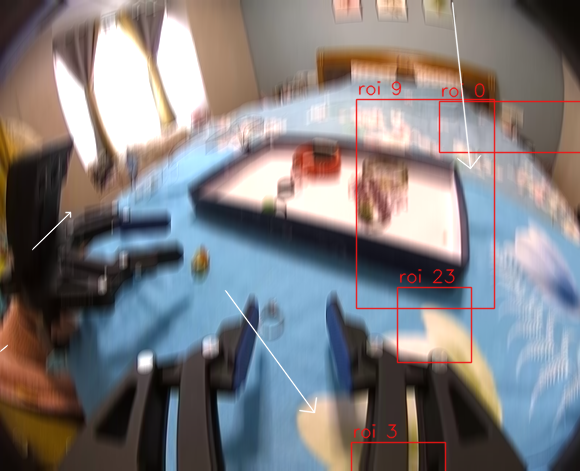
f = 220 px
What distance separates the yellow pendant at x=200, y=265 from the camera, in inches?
7.4 in
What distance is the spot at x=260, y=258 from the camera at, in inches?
7.6 in
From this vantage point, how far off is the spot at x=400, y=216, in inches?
8.0 in
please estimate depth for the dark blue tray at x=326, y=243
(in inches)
7.1 in
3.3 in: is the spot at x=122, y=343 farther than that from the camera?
Yes
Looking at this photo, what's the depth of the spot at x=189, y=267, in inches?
7.9 in
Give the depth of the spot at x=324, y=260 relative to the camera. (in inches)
7.1 in
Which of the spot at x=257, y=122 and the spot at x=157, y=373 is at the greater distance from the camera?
The spot at x=257, y=122
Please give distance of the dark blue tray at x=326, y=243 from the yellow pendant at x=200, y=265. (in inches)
4.4 in
